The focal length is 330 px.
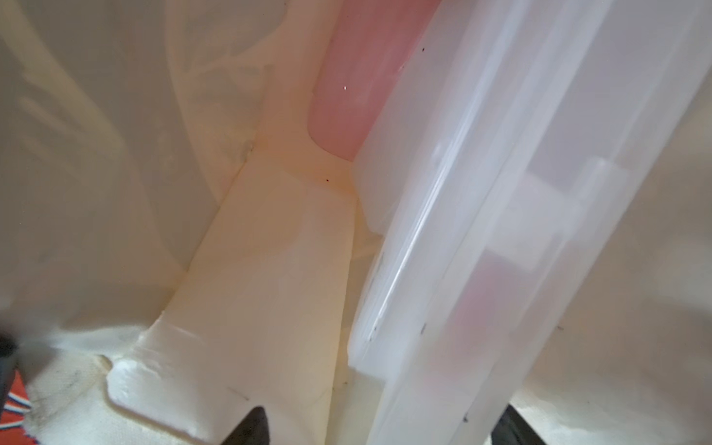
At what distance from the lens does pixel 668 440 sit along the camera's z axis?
0.093m

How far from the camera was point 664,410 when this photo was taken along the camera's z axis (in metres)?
0.096

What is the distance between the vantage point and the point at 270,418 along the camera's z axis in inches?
6.49

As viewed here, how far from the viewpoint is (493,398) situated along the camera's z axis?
0.089m

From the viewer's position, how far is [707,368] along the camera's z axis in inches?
3.50

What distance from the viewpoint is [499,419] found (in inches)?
3.28

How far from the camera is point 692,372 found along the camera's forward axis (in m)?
0.092

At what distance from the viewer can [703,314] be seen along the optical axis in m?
0.092

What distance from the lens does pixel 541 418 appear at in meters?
0.132
